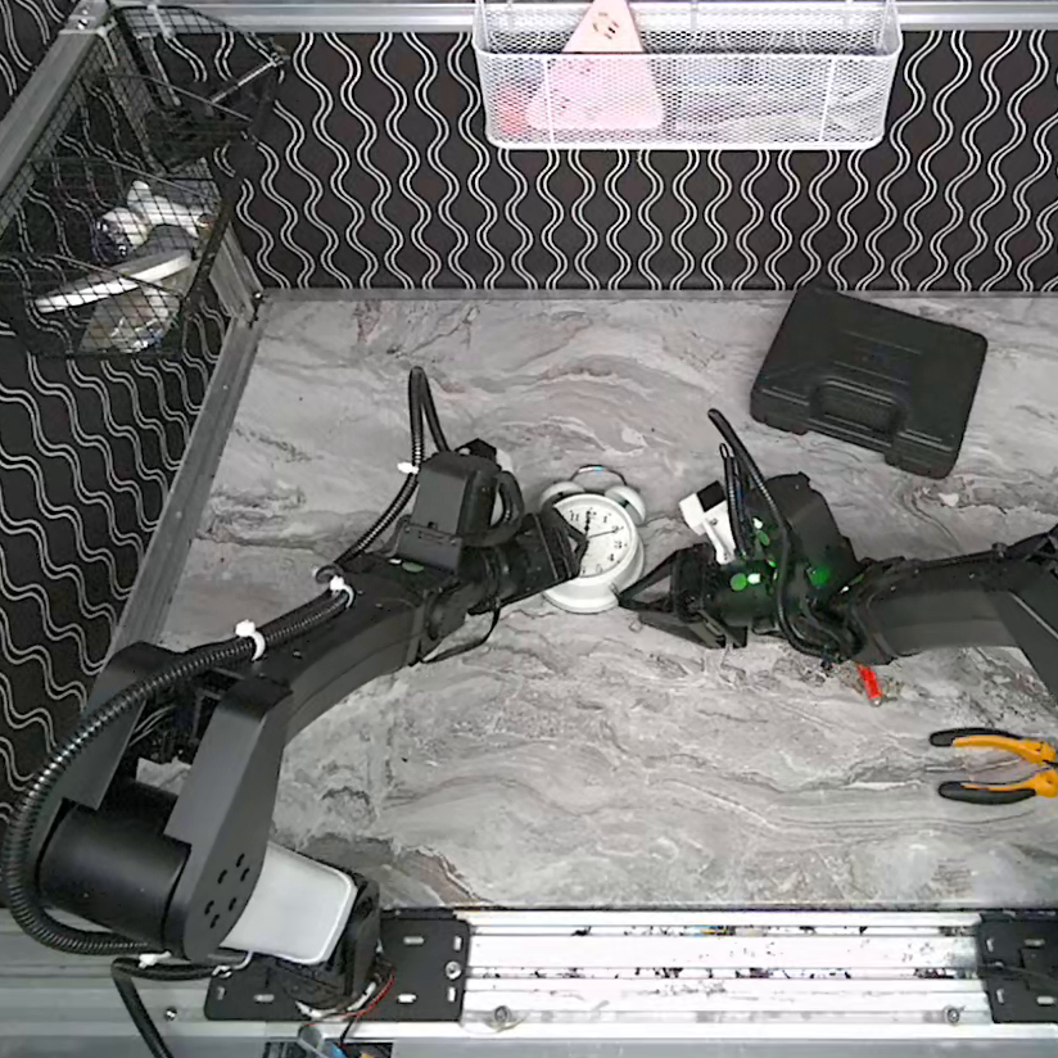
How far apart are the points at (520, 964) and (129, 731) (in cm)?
45.7
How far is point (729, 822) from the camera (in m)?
0.839
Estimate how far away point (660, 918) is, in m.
0.795
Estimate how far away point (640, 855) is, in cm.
81.9
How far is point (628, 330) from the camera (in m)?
1.201
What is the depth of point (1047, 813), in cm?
83.8
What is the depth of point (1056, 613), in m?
0.536
